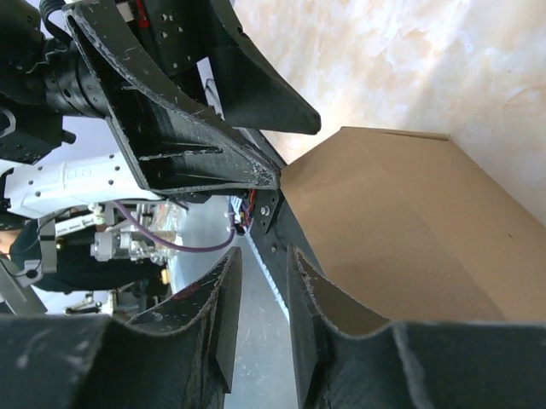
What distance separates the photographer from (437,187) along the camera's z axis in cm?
17.0

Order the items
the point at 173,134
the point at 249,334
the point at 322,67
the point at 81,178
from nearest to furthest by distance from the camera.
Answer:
the point at 173,134 < the point at 322,67 < the point at 81,178 < the point at 249,334

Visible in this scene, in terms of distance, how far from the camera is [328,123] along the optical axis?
0.35 metres

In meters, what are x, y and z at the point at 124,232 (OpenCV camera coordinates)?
(-0.380, 0.064, 0.851)

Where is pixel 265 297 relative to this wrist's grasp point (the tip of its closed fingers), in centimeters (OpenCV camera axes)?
(-0.6, 10.5, 31.3)

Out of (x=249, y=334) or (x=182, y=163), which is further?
(x=249, y=334)

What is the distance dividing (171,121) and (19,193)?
14.74 inches

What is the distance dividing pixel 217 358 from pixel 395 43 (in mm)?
287

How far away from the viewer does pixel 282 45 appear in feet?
1.43

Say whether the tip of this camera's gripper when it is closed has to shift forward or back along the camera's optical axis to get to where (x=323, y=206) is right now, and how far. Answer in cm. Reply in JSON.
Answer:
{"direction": "forward", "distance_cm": 2.3}

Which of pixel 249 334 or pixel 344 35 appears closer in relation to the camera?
pixel 344 35

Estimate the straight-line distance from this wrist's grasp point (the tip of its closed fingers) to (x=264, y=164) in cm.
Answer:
4.9

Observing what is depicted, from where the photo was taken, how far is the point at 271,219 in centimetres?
44.3

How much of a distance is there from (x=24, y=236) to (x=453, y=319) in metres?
0.92

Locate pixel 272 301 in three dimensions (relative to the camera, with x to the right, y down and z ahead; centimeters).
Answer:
(0.0, 12.5, 44.5)

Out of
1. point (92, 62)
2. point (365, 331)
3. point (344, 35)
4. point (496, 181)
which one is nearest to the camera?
point (365, 331)

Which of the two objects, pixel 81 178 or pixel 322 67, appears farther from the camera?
pixel 81 178

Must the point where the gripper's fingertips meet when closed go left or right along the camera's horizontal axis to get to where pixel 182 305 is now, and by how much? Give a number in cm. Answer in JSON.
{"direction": "left", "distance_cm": 1.9}

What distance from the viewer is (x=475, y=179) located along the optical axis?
0.20 meters

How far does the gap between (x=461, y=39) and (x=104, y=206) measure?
4.279 ft

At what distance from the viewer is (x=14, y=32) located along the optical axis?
190mm

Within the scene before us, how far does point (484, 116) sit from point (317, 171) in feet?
0.40

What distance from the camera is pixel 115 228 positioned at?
0.84 metres

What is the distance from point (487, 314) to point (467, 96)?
164mm

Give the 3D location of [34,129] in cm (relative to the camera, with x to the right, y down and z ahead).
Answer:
(-18.1, -5.9, 25.1)

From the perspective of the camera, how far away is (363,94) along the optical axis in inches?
12.09

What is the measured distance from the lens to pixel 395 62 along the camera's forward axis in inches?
10.82
